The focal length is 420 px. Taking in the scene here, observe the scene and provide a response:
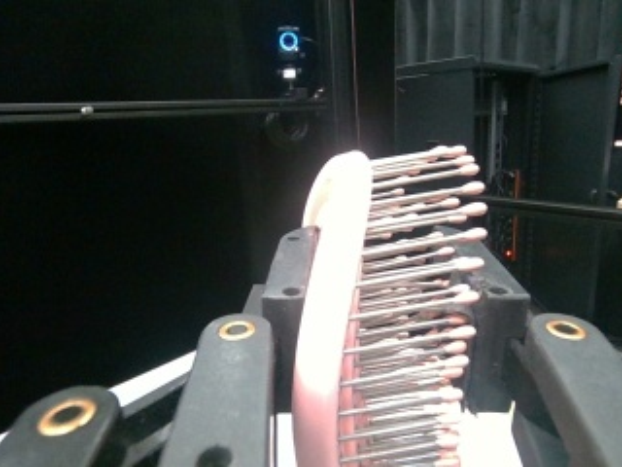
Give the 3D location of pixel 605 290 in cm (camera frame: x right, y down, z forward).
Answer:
(109.5, 21.3, 149.2)

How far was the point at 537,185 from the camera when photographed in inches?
69.53

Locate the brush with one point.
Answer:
(356, 322)

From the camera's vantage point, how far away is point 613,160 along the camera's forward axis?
131.3cm

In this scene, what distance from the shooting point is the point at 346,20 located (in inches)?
53.41

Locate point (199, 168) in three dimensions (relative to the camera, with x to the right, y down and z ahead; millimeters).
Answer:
(-331, -195, 1285)

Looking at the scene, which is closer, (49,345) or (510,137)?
(49,345)

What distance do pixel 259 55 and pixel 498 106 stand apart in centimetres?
107.8

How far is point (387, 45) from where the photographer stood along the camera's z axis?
1.366 metres

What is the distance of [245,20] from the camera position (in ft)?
4.167

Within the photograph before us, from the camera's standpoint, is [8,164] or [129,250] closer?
[8,164]

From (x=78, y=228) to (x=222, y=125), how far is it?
49.0 cm

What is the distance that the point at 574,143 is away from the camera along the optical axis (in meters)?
1.475

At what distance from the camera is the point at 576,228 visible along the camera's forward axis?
1538 mm

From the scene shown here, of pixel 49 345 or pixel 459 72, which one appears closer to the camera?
pixel 49 345

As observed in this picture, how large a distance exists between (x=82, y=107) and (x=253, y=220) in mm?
594

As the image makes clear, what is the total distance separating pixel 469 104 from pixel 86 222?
1225 millimetres

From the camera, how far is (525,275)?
194.6 cm
